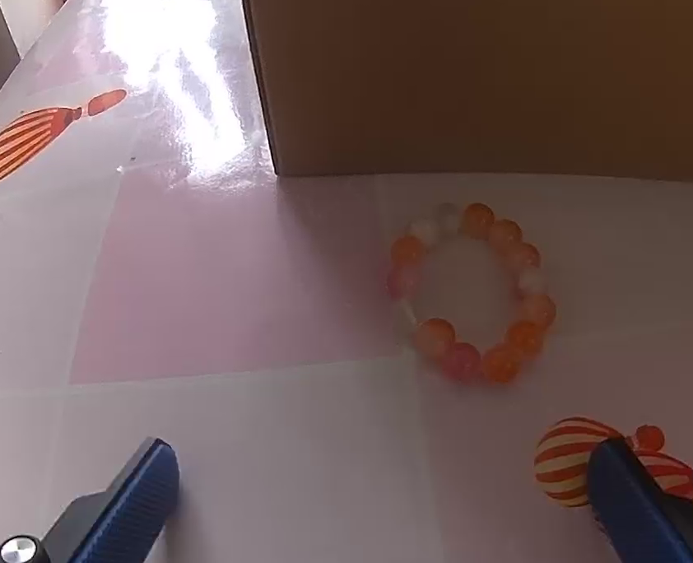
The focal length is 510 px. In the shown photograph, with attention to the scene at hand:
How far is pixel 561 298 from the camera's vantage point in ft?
0.47

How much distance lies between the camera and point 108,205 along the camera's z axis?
0.18 meters

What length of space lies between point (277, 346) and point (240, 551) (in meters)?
0.06

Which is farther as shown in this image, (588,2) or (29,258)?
(29,258)

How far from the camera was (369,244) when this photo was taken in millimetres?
160

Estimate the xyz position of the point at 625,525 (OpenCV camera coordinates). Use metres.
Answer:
(0.058, 0.050, 0.085)

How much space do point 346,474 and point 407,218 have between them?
0.09 m

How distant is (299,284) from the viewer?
15.2 cm

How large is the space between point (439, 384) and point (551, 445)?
0.110 feet

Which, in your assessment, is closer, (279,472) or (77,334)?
(279,472)

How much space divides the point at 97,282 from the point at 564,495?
0.514 ft

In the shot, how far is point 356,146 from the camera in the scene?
16.7 cm

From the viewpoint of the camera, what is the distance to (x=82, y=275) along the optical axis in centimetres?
16.2

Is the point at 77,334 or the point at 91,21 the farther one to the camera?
the point at 91,21

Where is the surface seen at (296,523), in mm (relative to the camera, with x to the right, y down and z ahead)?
(-12, 57, 109)

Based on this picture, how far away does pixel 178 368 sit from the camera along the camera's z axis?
0.14 meters

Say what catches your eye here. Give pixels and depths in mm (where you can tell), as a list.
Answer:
- pink table [245,299]: 150 mm
- upright cardboard box [541,27]: 125 mm
- orange bead bracelet [473,292]

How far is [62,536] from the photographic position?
0.243 feet
